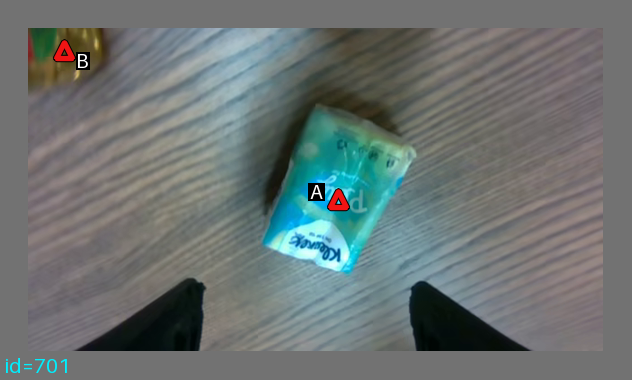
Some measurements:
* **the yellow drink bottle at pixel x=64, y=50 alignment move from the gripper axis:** Left: 11 cm, up: 7 cm
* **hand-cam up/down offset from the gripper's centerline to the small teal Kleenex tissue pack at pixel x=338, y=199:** Up: 1 cm
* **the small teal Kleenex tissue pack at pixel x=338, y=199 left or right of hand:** Right
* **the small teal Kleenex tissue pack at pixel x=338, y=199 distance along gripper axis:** 5 cm
